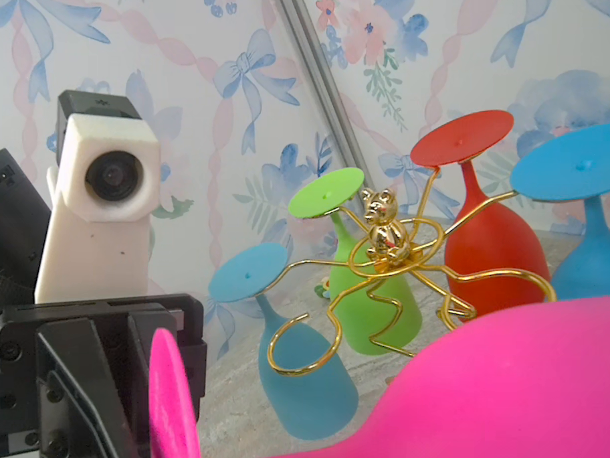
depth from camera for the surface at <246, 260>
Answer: The surface at <246, 260> sits about 0.401 m away.
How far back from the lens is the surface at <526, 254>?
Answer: Depth: 0.433 m.
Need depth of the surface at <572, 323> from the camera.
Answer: 0.145 m or so.
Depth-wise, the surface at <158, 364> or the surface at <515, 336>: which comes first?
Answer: The surface at <158, 364>, by the look of it.
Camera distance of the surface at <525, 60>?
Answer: The camera is 0.689 m from the surface at <525, 60>.
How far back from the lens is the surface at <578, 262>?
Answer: Estimated at 0.345 m.
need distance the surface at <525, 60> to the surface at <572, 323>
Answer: approx 0.620 m
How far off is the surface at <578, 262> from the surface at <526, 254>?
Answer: Around 0.088 m.
